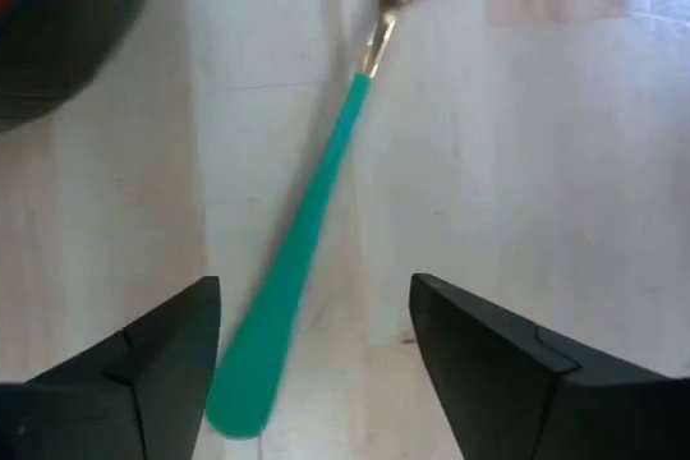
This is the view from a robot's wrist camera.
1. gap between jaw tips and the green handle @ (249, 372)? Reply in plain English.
The gap from the gripper tips to the green handle @ (249, 372) is around 3.2 cm.
